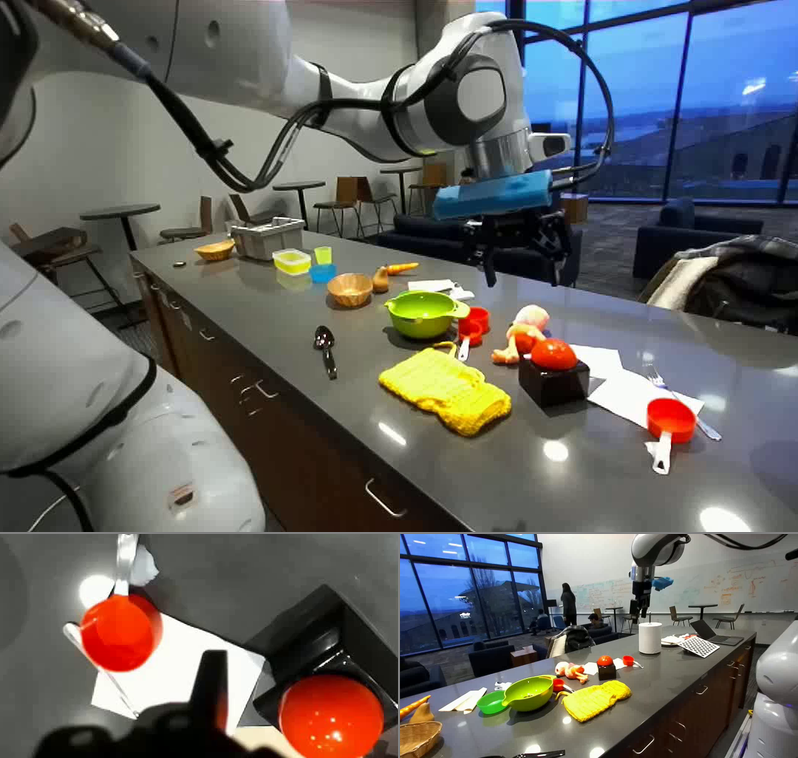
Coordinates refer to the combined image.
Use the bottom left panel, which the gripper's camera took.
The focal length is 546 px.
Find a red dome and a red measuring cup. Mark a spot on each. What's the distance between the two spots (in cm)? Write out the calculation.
Red dome: pixel (331, 719), depth ≈ 43.1 cm
Red measuring cup: pixel (119, 634), depth ≈ 52.4 cm
Gap across the image ≈ 20.4 cm
Depth gap = 52.4 - 43.1 = 9.3 cm
Distance = √(gap across the image² + depth gap²) = √(20.4² + 9.3²) = 22.4 cm
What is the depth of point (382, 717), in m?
0.45
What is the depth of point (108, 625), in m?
0.52
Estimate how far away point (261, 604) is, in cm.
52.0
